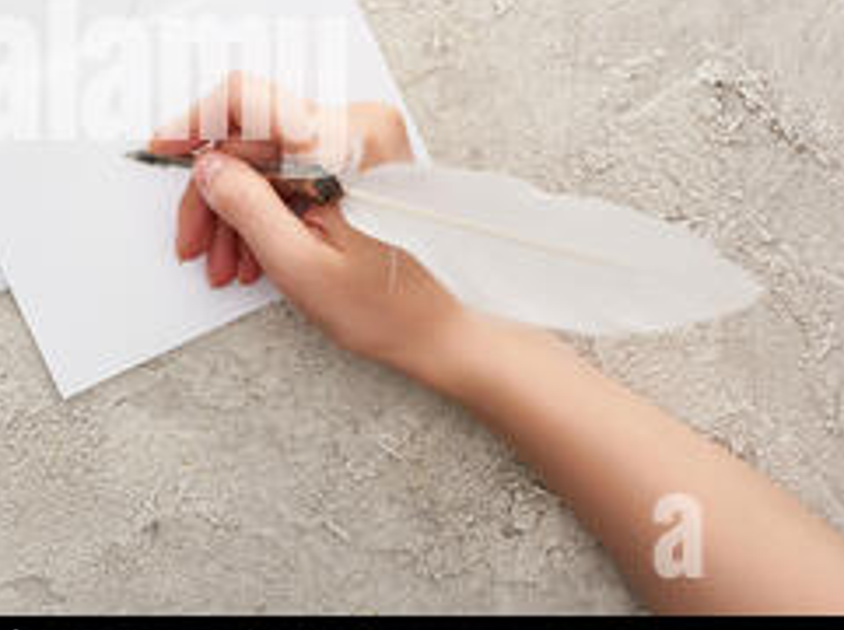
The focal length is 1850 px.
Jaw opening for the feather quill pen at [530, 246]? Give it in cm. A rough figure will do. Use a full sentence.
A gripper closing on the feather quill pen at [530, 246] needs an opening of about 4 cm.
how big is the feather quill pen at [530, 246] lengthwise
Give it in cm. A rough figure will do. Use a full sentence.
Taking its longest dimension, the feather quill pen at [530, 246] measures about 20 cm.
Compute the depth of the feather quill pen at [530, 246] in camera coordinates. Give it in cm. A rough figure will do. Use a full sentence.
The feather quill pen at [530, 246] has a depth from the camera of 58 cm.
